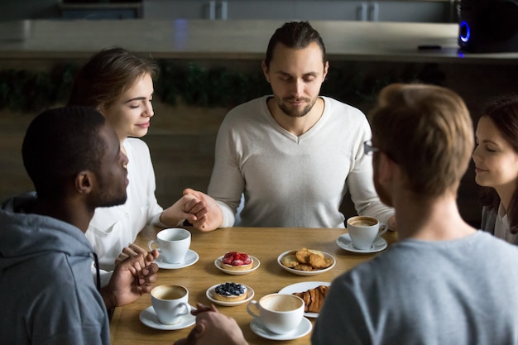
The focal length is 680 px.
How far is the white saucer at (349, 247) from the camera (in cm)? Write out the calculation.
Edge pixels: (335, 241), (387, 246)
Physical span ≈ 15.0 cm
Apparent span = sqrt((387 - 335)^2 + (246 - 241)^2) = 52 px
Depth = focal length * physical span / apparent span = 680 * 15.0 / 52 = 196.2 cm
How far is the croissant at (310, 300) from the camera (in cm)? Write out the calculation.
Edge pixels: (292, 294), (327, 294)
Physical span ≈ 8.1 cm
Apparent span = 327 - 292 = 35 px
Depth = focal length * physical span / apparent span = 680 * 8.1 / 35 = 157.4 cm
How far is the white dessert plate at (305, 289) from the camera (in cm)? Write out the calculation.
Edge pixels: (283, 287), (329, 287)
Physical span ≈ 11.4 cm
Apparent span = 329 - 283 = 46 px
Depth = focal length * physical span / apparent span = 680 * 11.4 / 46 = 168.5 cm
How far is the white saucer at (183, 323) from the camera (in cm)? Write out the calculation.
Edge pixels: (139, 314), (194, 324)
Physical span ≈ 12.6 cm
Apparent span = sqrt((194 - 139)^2 + (324 - 314)^2) = 56 px
Depth = focal length * physical span / apparent span = 680 * 12.6 / 56 = 153.0 cm
